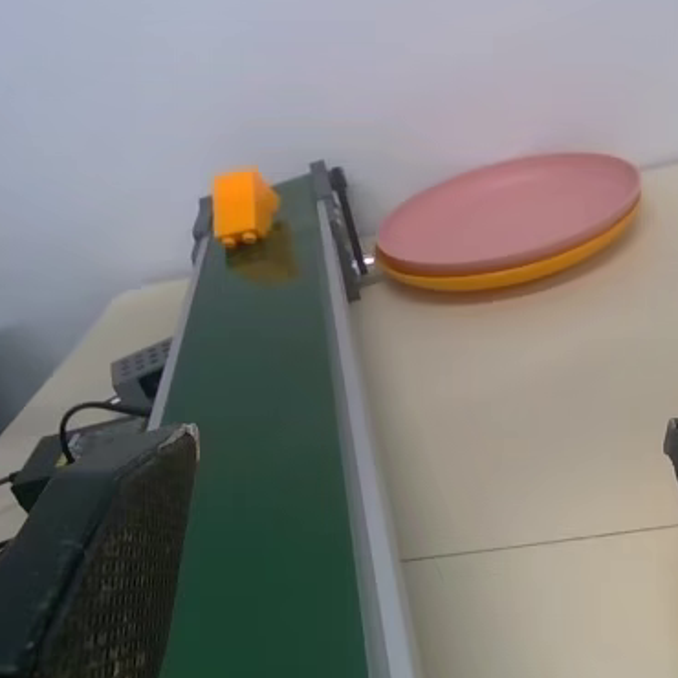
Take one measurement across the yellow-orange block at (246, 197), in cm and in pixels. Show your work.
Actual size ≈ 5.9 cm
Edge pixels: (246, 169), (246, 242)
Size in the image = 242 - 169 = 73 px
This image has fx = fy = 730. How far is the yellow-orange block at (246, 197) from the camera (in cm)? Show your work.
Depth = focal length · actual size / size in the image = 730 · 5.9 / 73 = 59.0 cm
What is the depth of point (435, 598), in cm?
31.7
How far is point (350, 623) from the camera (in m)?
0.223
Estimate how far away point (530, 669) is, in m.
0.274
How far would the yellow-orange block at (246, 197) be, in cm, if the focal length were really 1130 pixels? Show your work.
Depth = focal length · actual size / size in the image = 1130 · 5.9 / 73 = 91.3 cm
